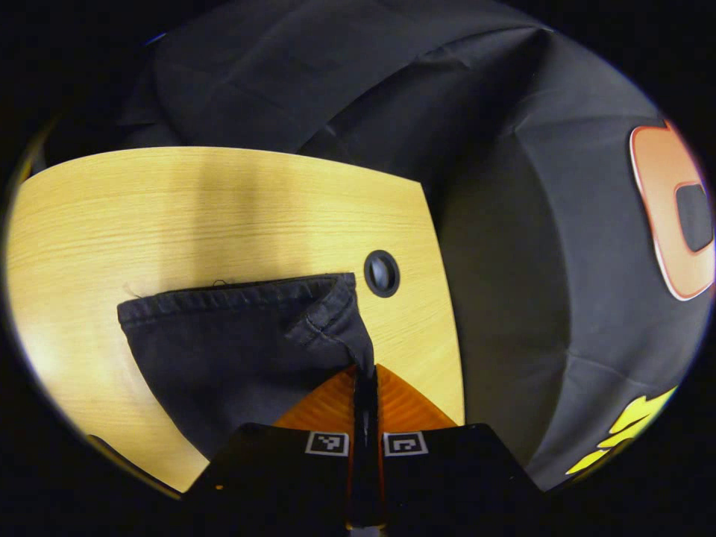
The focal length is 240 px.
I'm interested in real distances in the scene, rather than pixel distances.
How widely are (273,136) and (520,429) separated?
800mm

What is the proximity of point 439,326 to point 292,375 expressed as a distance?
0.24 m

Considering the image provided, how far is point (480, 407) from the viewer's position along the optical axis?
31.4 cm

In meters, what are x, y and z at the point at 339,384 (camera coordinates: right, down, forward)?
(-0.011, 0.071, 0.115)

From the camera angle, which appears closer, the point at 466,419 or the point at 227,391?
the point at 227,391

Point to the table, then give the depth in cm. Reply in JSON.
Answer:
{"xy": [194, 209], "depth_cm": 14.4}

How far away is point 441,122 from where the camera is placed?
0.30 metres

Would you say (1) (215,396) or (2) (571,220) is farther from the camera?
(2) (571,220)

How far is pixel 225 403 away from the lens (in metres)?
0.12

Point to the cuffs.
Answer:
[331,312]

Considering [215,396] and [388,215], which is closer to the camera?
[215,396]

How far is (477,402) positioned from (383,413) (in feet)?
1.19

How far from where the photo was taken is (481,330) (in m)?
0.31

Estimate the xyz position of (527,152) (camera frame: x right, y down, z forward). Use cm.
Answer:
(20.7, -16.6, 20.7)

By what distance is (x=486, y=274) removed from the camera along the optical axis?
11.56 inches

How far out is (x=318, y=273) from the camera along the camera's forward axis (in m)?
0.21

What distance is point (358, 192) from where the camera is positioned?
0.26 meters

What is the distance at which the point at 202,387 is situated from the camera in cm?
11.3

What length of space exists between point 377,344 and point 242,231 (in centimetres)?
17.6
